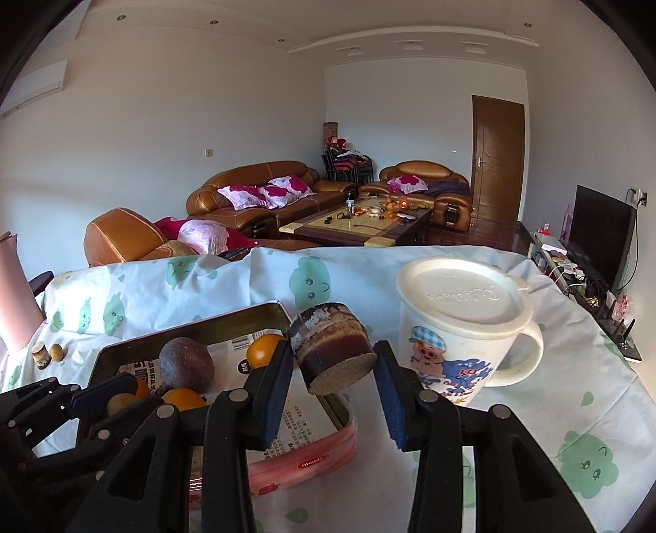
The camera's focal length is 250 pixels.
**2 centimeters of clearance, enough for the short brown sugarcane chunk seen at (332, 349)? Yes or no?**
No

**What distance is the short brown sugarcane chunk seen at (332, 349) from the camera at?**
Roughly 0.097 meters from the viewpoint.

